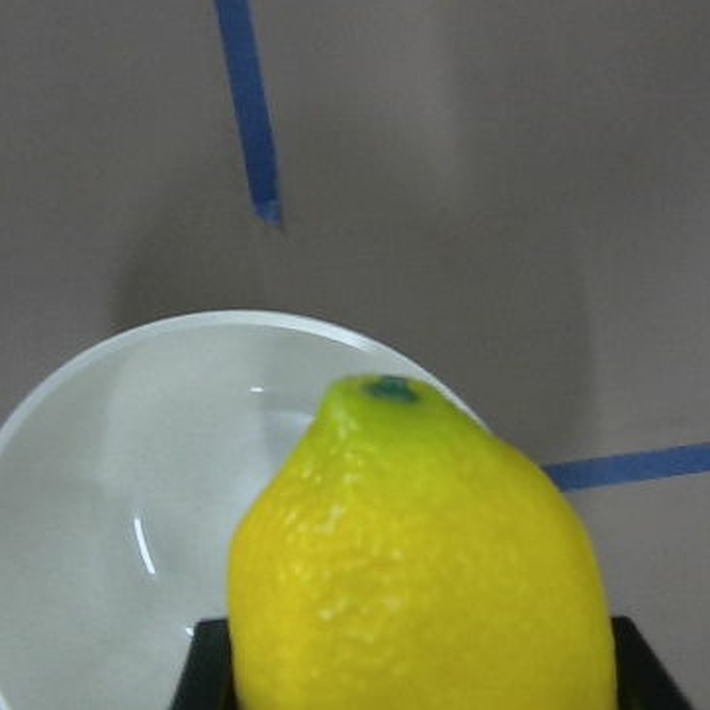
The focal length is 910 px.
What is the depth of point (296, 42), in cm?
27.3
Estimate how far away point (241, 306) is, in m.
0.292
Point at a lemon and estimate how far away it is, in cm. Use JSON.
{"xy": [423, 628], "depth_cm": 12.5}
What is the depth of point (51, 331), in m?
0.296
